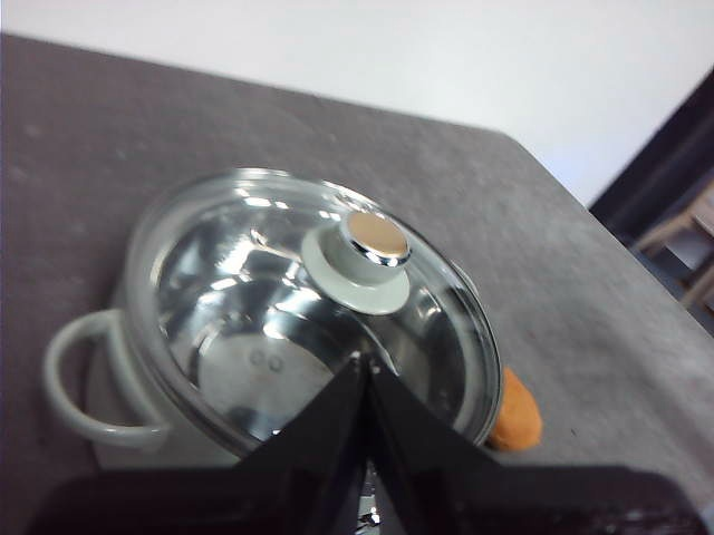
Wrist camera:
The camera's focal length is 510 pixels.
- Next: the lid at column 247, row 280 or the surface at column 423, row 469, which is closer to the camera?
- The surface at column 423, row 469, by the look of it.
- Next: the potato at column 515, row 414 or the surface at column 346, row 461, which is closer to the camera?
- The surface at column 346, row 461, by the look of it.
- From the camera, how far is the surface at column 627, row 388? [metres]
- It's roughly 0.647 metres from the lens.
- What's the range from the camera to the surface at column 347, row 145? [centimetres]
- 78.2 centimetres.
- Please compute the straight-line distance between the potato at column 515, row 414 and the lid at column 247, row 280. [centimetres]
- My estimate is 27.7 centimetres.
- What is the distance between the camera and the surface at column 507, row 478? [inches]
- About 2.2 inches.
